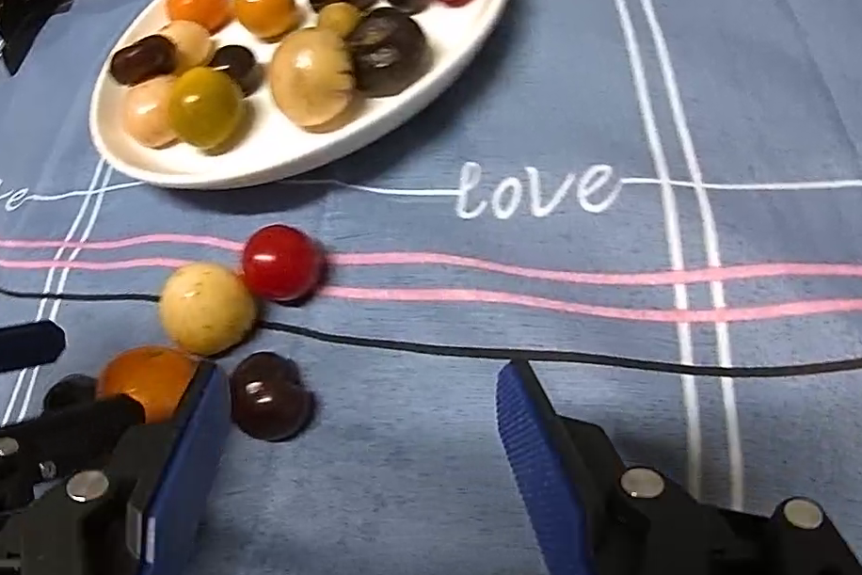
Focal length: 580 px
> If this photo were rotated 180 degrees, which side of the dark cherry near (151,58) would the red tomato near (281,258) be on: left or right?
left
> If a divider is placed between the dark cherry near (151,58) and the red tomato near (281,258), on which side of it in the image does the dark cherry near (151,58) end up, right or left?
left
